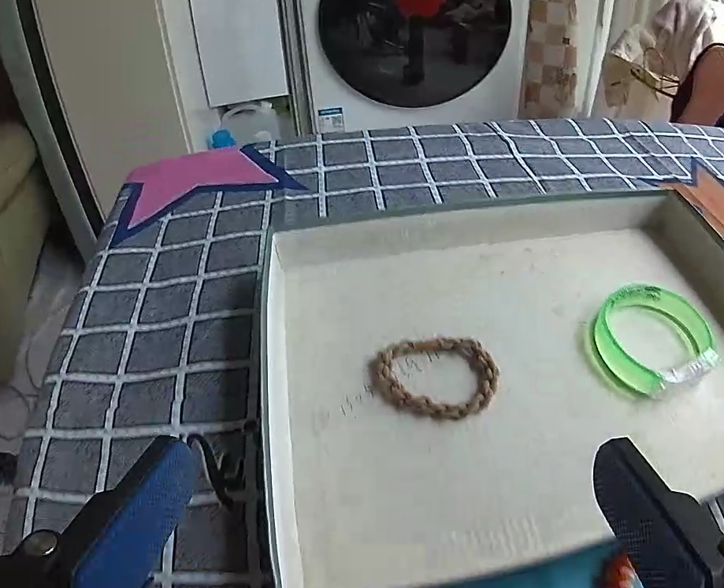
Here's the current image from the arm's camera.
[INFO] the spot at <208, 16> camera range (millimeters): 1016
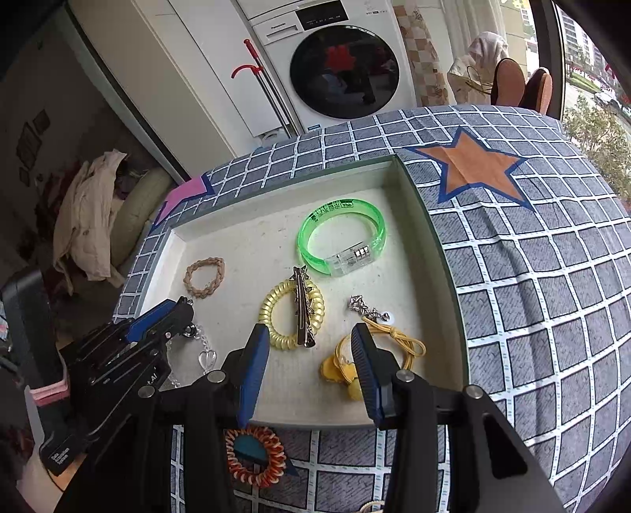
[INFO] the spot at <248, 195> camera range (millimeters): 246
